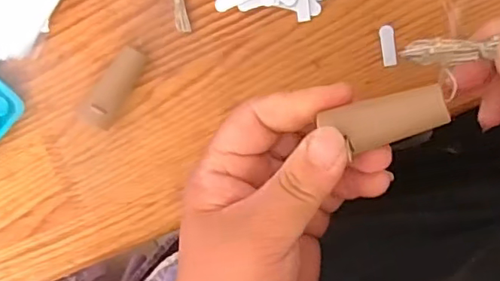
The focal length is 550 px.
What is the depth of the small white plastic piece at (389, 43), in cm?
30.8
